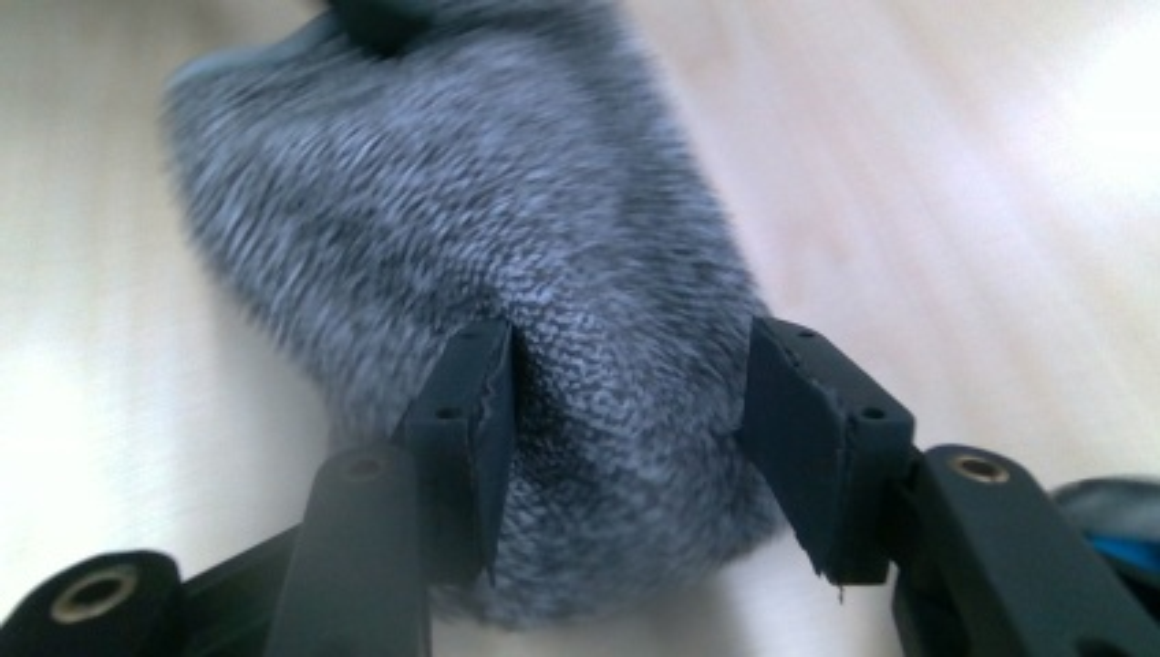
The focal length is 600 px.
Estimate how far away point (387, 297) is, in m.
0.093
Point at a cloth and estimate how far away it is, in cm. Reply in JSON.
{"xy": [480, 192], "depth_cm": 9.8}
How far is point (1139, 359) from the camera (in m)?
0.148
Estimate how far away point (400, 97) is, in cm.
10.3
